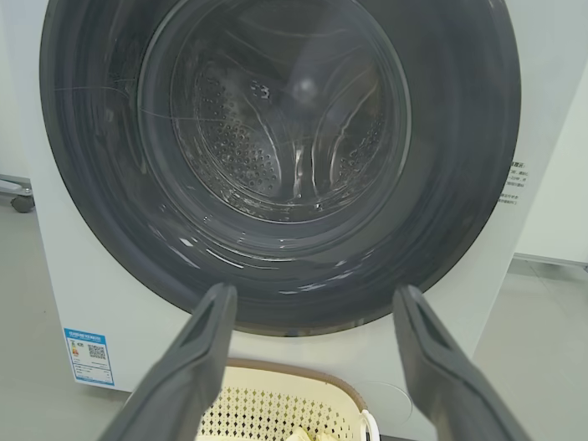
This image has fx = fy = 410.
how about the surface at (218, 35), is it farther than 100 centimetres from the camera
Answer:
Nope.
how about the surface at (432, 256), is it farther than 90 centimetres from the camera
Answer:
Nope.
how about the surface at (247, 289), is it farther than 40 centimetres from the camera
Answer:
Yep.
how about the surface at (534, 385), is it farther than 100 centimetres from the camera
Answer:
Nope.
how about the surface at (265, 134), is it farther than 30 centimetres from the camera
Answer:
Yep.
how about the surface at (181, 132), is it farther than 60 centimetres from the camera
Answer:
Nope.
